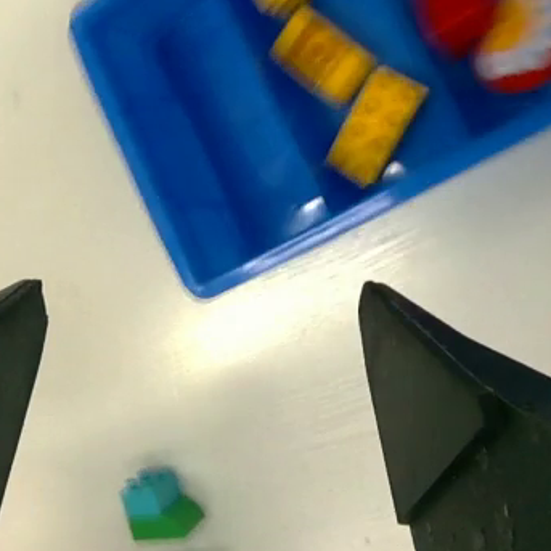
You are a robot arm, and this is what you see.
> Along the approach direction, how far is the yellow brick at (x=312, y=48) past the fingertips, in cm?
Approx. 24.8 cm.
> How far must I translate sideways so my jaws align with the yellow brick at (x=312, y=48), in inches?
Maybe 2.3 in right.
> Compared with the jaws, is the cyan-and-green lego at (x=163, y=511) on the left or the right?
That's left.
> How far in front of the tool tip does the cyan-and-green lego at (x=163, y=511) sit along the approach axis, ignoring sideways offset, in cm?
Around 4.8 cm to go.
